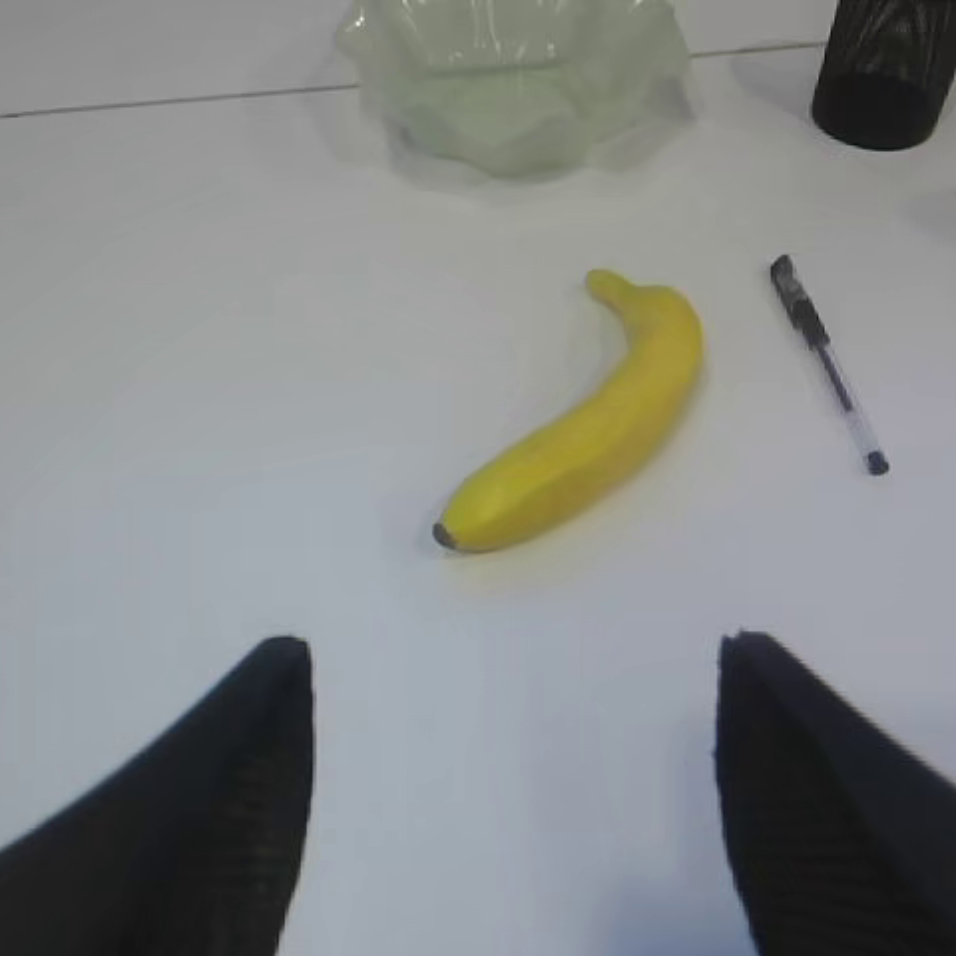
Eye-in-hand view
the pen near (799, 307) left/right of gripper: Right.
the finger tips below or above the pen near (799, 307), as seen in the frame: Below.
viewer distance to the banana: 42.2 centimetres.
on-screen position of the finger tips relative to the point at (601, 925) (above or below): Above.
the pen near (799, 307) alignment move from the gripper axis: 15.6 centimetres to the right, 4.8 centimetres down.
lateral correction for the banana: 2.6 centimetres to the right.
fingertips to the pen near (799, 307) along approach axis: 41.7 centimetres.
